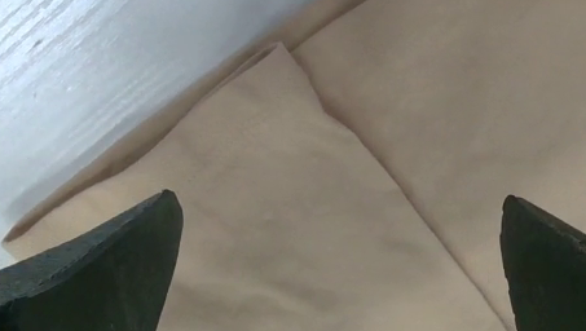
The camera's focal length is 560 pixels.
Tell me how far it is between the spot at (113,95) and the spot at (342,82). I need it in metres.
About 0.083 m, straight-line.

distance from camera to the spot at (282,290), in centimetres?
Close to 24.4 cm.

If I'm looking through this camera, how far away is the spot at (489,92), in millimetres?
It's about 224 mm away.

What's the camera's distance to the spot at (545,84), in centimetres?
I'd estimate 22.7 cm.

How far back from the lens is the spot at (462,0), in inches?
It's about 8.2 in away.

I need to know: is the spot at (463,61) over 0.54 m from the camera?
no

